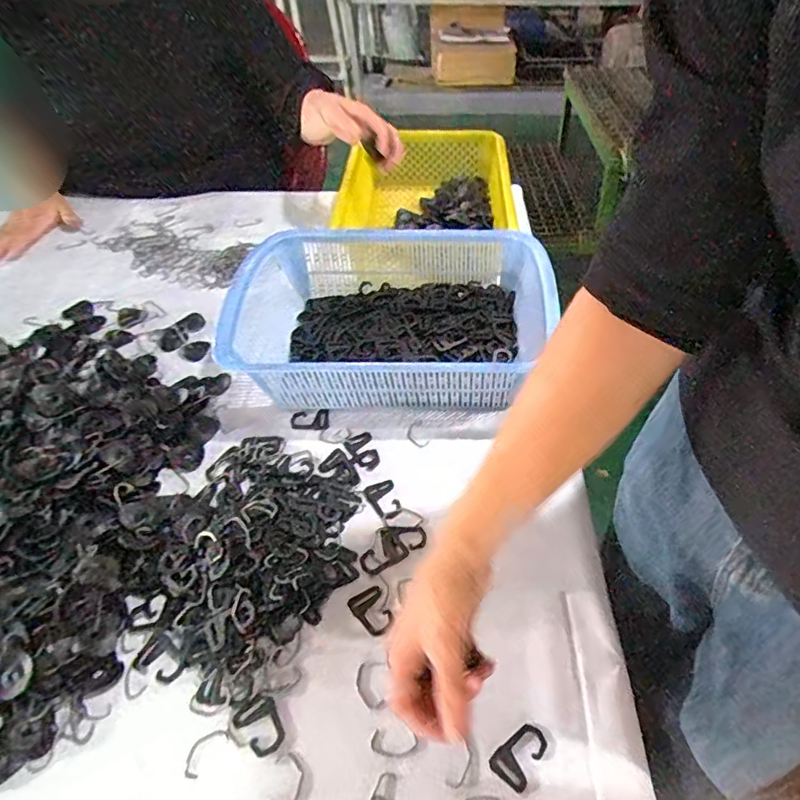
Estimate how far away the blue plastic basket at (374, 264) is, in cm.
64.7
